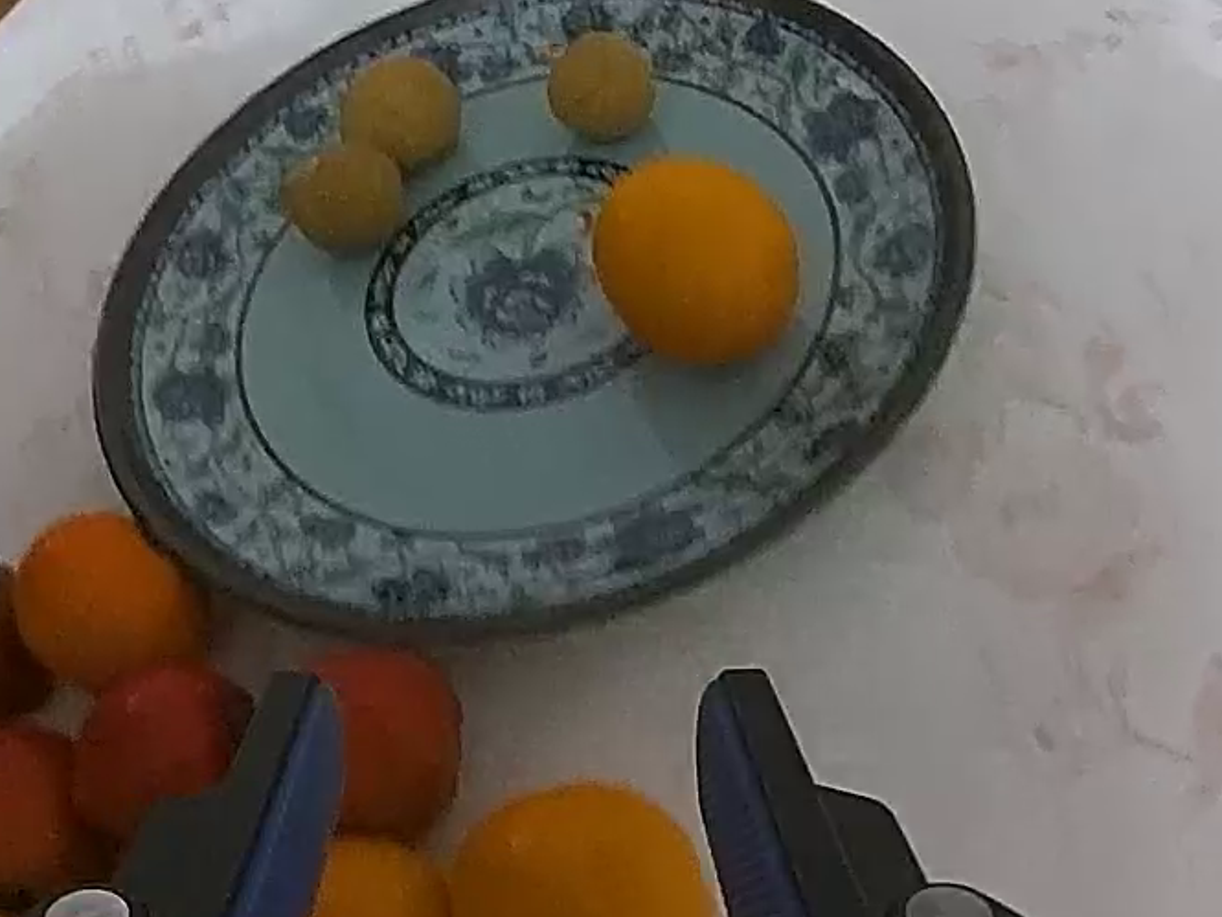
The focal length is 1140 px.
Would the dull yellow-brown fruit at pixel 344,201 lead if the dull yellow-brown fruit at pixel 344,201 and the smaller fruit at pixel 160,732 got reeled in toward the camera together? No
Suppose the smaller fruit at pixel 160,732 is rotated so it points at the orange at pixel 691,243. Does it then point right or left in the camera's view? Right
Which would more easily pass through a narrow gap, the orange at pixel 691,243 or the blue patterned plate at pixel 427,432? The orange
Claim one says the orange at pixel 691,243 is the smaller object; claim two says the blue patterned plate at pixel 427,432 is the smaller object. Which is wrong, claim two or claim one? Claim two
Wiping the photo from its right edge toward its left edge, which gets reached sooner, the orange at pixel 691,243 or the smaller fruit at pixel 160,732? The orange
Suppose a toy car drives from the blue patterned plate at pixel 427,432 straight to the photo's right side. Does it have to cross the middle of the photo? Yes
